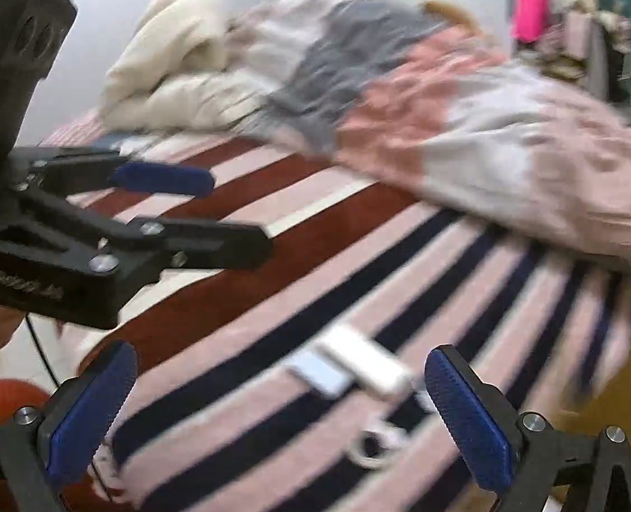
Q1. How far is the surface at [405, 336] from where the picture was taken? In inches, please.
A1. 13.1 inches.

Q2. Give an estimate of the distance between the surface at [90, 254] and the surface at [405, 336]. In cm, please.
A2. 30.1 centimeters.

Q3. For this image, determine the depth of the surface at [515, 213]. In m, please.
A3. 0.399 meters.

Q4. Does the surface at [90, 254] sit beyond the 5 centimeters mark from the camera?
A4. Yes.

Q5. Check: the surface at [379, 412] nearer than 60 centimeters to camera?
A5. Yes.

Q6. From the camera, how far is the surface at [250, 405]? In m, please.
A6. 0.280 meters.

